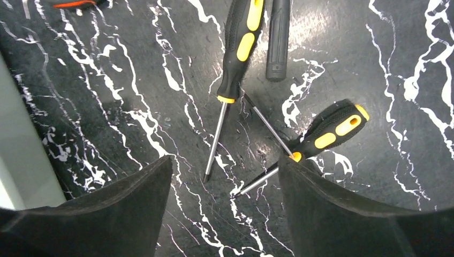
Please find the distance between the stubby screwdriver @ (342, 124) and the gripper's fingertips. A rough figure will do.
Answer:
Roughly 5 inches.
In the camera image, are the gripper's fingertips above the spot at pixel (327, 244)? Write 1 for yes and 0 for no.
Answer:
1.
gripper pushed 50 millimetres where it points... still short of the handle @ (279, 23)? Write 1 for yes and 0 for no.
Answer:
1
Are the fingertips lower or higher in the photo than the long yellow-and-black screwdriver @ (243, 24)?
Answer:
In the photo, the fingertips appear lower than the long yellow-and-black screwdriver @ (243, 24).
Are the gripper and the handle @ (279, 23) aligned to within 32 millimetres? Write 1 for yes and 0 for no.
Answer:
0
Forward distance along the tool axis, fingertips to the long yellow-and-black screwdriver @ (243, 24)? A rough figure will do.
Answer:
About 4 inches.
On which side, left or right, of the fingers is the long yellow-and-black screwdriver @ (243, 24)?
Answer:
Right, judging by the image.
